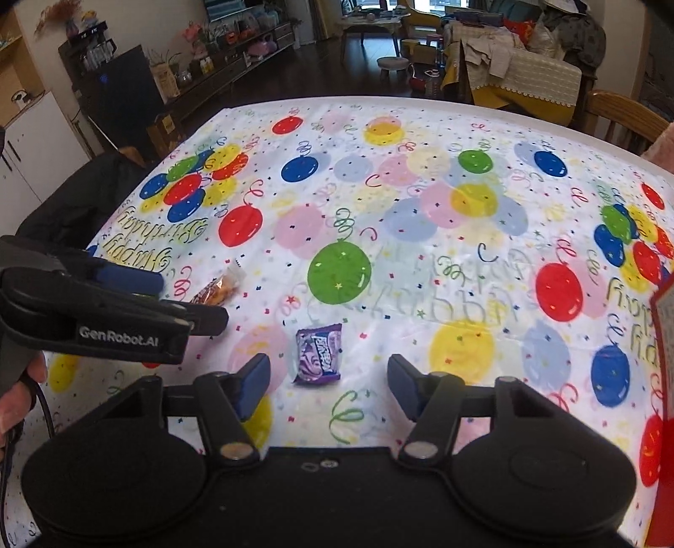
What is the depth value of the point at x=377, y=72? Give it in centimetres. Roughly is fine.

The camera is 234 cm from the point at x=377, y=72.

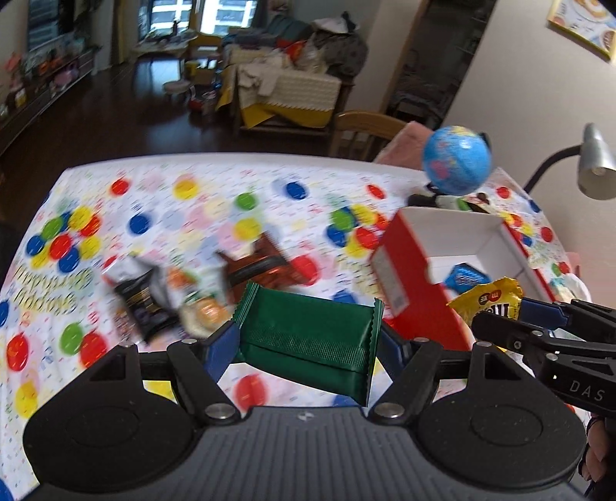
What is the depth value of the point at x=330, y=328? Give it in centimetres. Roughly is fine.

The camera is 14 cm from the point at x=330, y=328.

